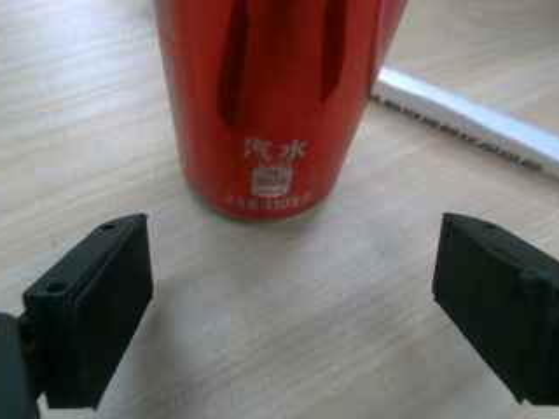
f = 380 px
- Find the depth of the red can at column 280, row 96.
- Around 8.2 cm.
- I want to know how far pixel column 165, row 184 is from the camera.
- It's about 13.2 cm away.
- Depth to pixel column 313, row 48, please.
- About 7.4 cm from the camera.
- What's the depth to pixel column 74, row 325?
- Somewhere near 6.0 cm.
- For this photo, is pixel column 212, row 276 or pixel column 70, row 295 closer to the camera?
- Pixel column 70, row 295 is the nearer one.
